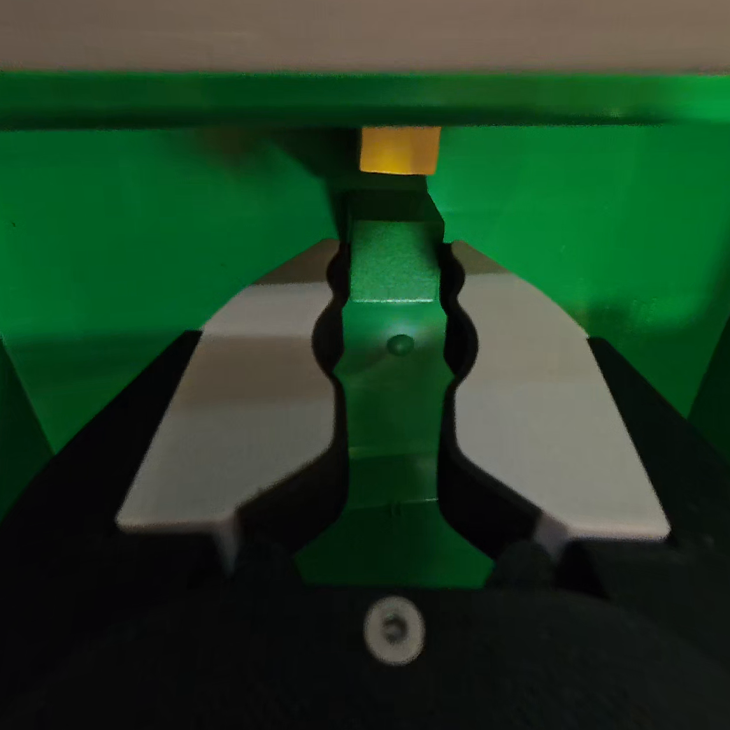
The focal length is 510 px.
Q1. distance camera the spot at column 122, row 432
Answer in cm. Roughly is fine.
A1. 8

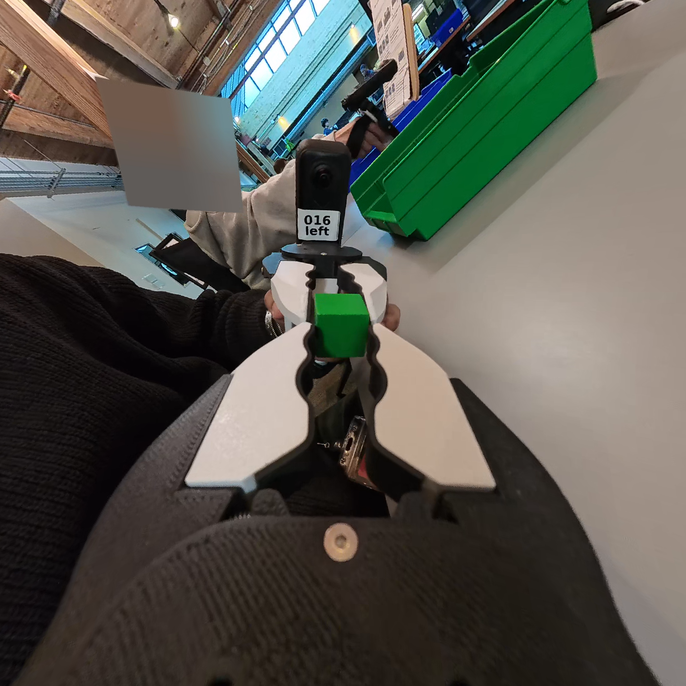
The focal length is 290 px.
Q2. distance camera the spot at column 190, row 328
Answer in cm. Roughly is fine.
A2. 39

